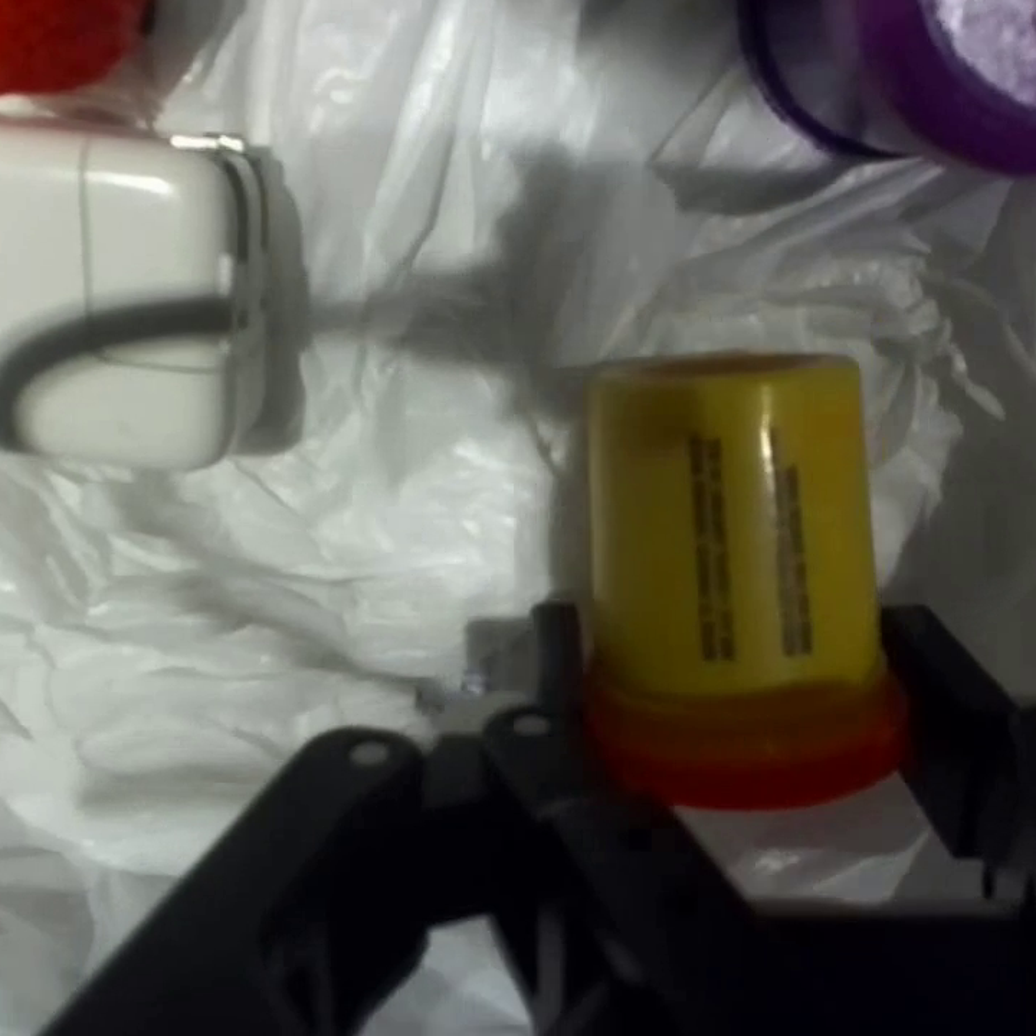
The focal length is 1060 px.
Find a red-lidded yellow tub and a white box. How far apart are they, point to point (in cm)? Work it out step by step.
Red-lidded yellow tub: pixel (737, 534), depth ≈ 13.4 cm
White box: pixel (148, 216), depth ≈ 13.5 cm
Gap across the image ≈ 8.5 cm
Depth gap = 13.5 - 13.4 = 0.1 cm
Straight-line distance = sqrt(gap across the image^2 + depth gap^2) = sqrt(8.5^2 + 0.1^2) = 8.5 cm
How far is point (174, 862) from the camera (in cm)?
19.6
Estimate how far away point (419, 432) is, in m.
0.171
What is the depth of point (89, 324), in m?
0.140
